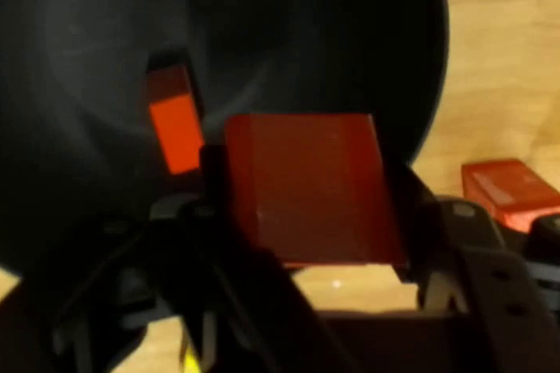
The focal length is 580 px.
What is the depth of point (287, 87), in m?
0.244
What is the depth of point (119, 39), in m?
0.230
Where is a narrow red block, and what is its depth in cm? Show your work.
Pixel: (177, 134)
Endpoints: (162, 71), (187, 173)
Span in the image = √((187 - 162)² + (173 - 71)²) = 105 px
Physical span ≈ 4.2 cm
Distance from the camera = focal length · physical span / span in the image = 580 · 4.2 / 105 = 23.2 cm
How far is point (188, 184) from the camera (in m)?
0.254
